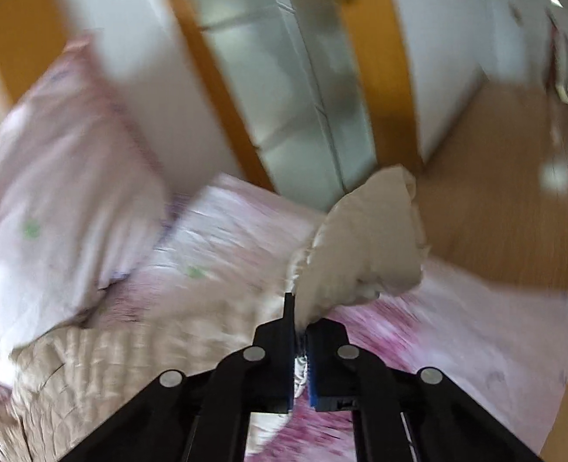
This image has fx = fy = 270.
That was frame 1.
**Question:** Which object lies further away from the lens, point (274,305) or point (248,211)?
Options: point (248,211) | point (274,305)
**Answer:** point (248,211)

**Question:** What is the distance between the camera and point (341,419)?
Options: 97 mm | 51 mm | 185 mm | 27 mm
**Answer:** 185 mm

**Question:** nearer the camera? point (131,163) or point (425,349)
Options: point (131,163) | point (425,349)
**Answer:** point (425,349)

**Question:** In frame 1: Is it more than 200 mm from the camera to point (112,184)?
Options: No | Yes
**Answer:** Yes

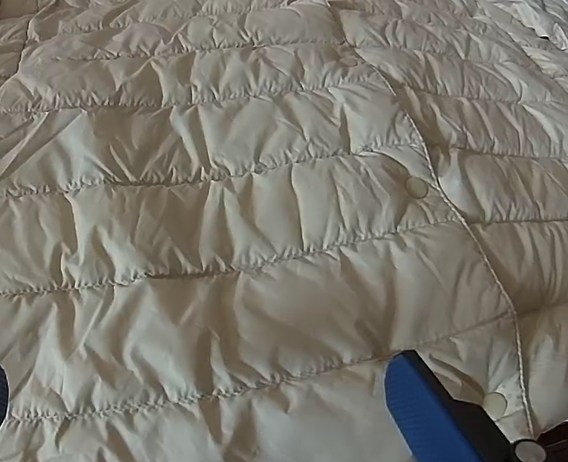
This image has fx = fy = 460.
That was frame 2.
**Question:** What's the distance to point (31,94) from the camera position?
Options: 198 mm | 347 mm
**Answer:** 198 mm

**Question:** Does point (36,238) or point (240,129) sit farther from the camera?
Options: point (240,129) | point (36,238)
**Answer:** point (240,129)

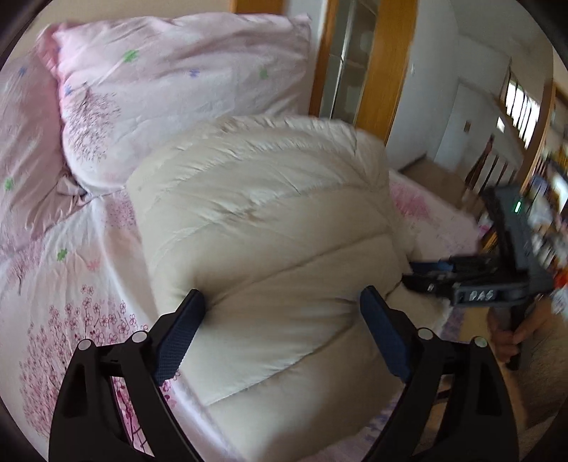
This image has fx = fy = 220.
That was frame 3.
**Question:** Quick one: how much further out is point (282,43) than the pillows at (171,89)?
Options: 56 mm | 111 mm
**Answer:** 56 mm

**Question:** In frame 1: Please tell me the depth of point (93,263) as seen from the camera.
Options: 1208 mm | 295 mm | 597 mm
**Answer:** 295 mm

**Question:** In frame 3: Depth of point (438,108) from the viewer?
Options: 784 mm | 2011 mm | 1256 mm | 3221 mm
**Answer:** 2011 mm

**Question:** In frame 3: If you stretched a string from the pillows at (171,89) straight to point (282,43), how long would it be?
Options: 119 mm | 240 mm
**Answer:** 240 mm

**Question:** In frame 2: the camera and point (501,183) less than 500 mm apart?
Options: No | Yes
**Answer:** Yes

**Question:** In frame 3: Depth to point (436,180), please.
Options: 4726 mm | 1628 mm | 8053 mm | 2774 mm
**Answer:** 2774 mm

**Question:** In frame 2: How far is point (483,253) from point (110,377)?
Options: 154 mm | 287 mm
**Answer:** 154 mm

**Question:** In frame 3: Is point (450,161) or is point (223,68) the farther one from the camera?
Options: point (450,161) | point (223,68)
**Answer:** point (450,161)

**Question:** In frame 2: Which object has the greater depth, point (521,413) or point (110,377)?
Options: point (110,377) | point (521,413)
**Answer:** point (521,413)

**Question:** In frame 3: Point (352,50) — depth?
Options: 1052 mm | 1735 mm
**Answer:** 1052 mm

